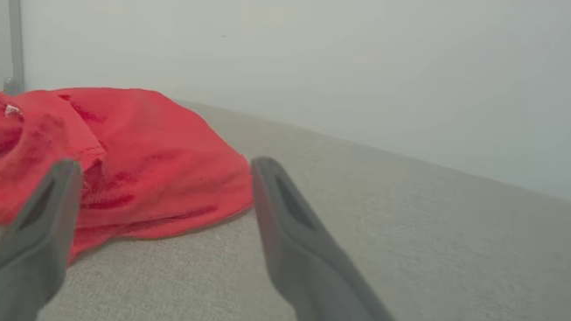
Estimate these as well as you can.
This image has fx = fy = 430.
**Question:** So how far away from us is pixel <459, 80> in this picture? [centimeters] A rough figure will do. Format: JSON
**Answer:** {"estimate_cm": 65}

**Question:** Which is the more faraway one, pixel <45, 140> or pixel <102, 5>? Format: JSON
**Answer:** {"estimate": "pixel <102, 5>"}

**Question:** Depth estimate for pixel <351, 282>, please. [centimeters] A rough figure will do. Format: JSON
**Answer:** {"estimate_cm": 7}

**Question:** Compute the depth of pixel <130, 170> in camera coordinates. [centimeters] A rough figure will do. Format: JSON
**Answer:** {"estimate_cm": 28}

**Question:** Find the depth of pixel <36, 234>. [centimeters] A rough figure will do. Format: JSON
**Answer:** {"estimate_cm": 7}

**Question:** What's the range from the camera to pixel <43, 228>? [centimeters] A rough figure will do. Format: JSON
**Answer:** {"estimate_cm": 7}

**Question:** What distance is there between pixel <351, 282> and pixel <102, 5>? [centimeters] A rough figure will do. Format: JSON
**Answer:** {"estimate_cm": 75}

